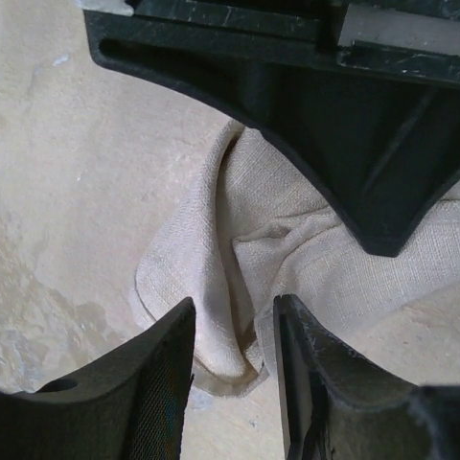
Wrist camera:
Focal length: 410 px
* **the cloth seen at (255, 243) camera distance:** 16.7cm.
